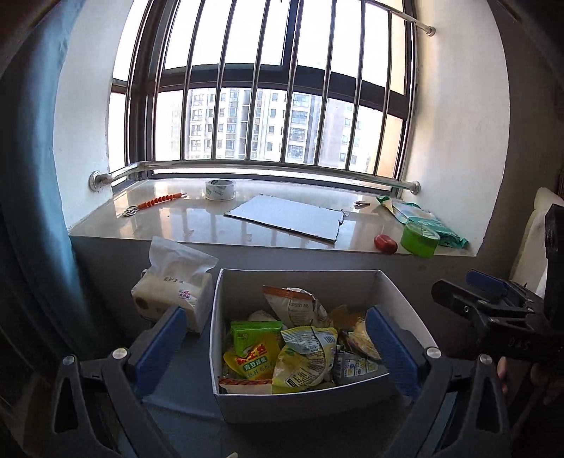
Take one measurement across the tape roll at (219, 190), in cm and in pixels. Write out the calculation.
Actual span ~ 9.4 cm
Opposite edges: (204, 190), (235, 190)
Span in the image = 235 - 204 = 31 px
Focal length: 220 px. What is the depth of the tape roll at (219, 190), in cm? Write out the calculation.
Distance = focal length * actual span / span in the image = 220 * 9.4 / 31 = 66.7 cm
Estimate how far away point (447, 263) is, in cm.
47.9
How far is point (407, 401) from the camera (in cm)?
24.1
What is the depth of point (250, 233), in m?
0.46
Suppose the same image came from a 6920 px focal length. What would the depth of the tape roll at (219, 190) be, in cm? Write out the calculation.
Distance = focal length * actual span / span in the image = 6920 * 9.4 / 31 = 2098.3 cm
